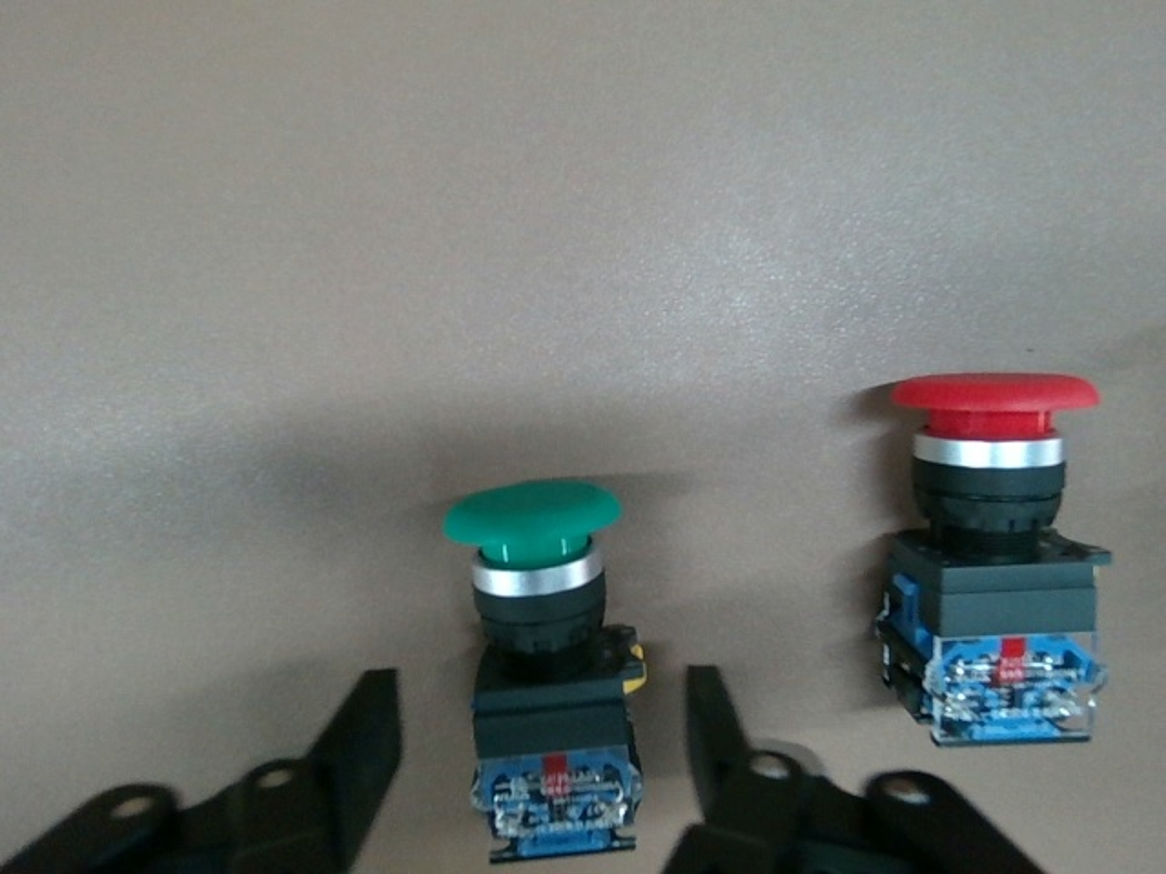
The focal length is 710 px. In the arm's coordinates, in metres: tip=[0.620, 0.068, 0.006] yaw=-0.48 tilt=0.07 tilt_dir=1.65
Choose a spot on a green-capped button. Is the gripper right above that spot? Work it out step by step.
Green-capped button: pixel (536, 599)
Spot straight below the gripper: (540, 696)
Gap right in the image ≈ 0.001 m
Gap up in the image ≈ 0.028 m
Image right, in the arm's axes = (cos(yaw), sin(yaw)) = (cos(-0.48), sin(-0.48)) = (0.887, -0.462)
Image up, in the arm's axes = (-sin(yaw), cos(yaw)) = (0.462, 0.887)
Move = gap right × image right + gap up × image up = 0.001 × (0.887, -0.462) + 0.028 × (0.462, 0.887) = (0.014, 0.024) m
Target = tip + move = (0.620, 0.068) + (0.014, 0.024) = (0.634, 0.092) m
Length of the move = √(0.014² + 0.024²) = 0.028 m
Lined up (within 0.02 m)? 0.028 ≥ 0.02, so no
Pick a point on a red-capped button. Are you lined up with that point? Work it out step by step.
Red-capped button: pixel (993, 548)
Spot straight below the gripper: (540, 696)
Gap right in the image ≈ 0.096 m
Gap up in the image ≈ 0.036 m
Image right, in the arm's axes = (cos(yaw), sin(yaw)) = (cos(-0.48), sin(-0.48)) = (0.887, -0.462)
Image up, in the arm's axes = (-sin(yaw), cos(yaw)) = (0.462, 0.887)
Move = gap right × image right + gap up × image up = 0.096 × (0.887, -0.462) + 0.036 × (0.462, 0.887) = (0.102, -0.012) m
Target = tip + move = (0.620, 0.068) + (0.102, -0.012) = (0.722, 0.056) m
Length of the move = √(0.102² + (-0.012)²) = 0.103 m
Lined up (within 0.02 m)? 0.103 ≥ 0.02, so no
